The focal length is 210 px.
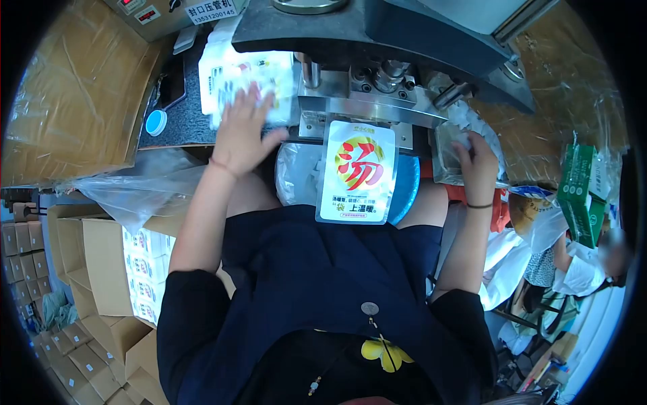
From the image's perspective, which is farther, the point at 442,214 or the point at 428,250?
the point at 442,214

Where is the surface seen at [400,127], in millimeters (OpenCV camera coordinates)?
(161, -146, 366)

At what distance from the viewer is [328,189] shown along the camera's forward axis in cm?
33.3

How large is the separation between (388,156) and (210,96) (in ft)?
1.184

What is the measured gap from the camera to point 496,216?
517 mm

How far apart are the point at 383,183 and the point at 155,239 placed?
0.902m

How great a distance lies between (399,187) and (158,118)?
2.086 ft

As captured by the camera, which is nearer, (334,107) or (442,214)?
(334,107)

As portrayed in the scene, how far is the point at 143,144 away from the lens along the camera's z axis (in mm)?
362

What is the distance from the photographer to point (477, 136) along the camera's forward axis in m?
0.271

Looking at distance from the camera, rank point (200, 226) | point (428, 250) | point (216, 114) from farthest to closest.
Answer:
1. point (428, 250)
2. point (216, 114)
3. point (200, 226)

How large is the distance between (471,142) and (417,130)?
8.94 inches

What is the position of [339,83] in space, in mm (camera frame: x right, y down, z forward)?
(26, -145, 223)

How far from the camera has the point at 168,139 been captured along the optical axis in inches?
14.13

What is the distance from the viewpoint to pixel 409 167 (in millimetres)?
522

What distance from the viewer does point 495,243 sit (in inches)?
23.43

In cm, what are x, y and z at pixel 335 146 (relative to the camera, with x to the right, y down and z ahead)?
(2.7, -9.0, 32.4)

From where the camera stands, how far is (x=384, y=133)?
322 millimetres

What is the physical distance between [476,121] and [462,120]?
37 mm

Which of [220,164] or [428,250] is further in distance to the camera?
[428,250]

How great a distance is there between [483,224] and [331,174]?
30.1 cm

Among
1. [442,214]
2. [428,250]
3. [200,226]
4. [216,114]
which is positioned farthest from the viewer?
[442,214]

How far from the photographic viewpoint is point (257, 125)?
0.344m
